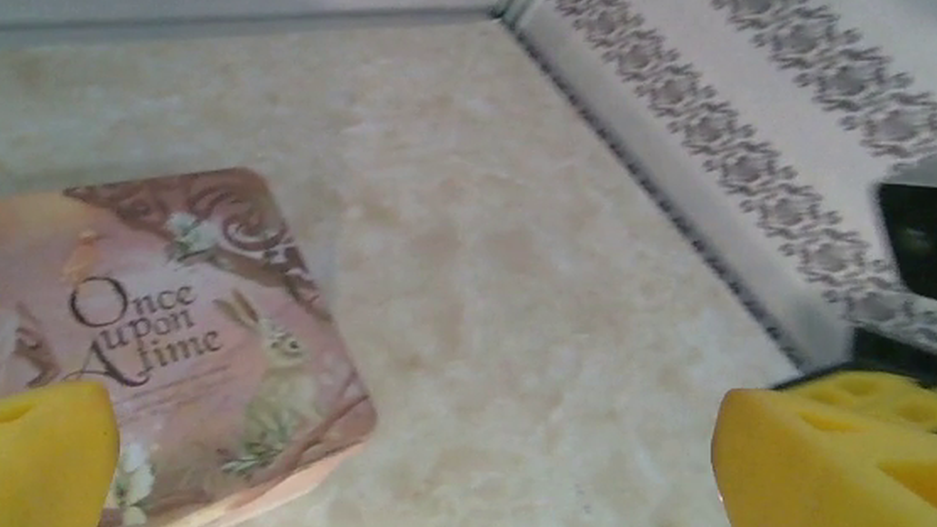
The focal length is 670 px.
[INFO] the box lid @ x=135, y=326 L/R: left
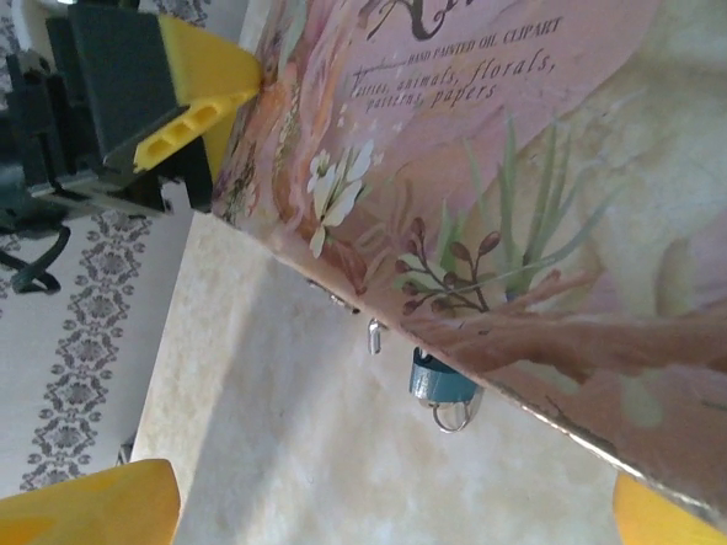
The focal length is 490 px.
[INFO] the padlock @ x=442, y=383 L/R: right
